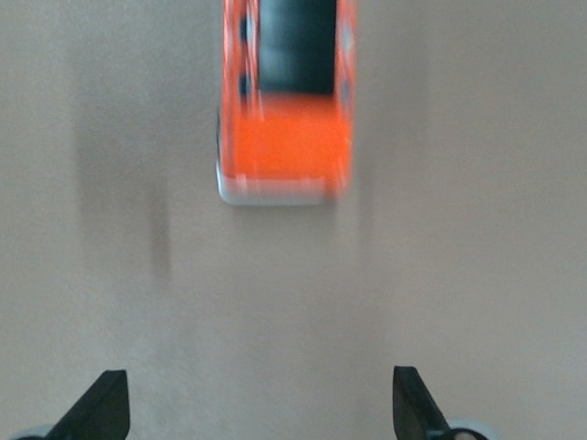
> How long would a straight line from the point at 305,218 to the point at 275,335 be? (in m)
0.057
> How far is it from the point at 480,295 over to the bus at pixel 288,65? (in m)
0.156
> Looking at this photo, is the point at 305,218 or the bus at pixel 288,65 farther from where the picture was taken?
point at 305,218
